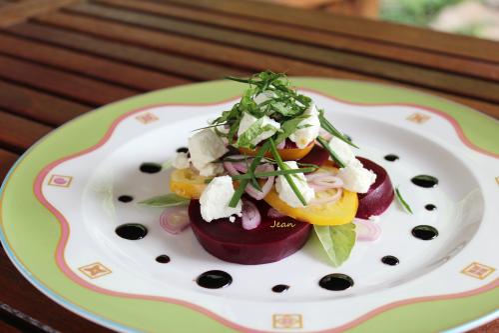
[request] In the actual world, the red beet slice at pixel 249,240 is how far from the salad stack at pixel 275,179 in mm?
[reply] ~39 mm
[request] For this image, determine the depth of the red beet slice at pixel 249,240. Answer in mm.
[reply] ~609 mm
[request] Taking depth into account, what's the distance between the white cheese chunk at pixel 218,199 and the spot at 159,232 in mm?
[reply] ~50 mm
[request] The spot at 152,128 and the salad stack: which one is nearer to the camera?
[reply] the salad stack
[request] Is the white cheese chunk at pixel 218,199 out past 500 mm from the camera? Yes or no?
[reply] yes
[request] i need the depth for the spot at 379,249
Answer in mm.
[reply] ~627 mm
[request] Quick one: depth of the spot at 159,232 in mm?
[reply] ~646 mm
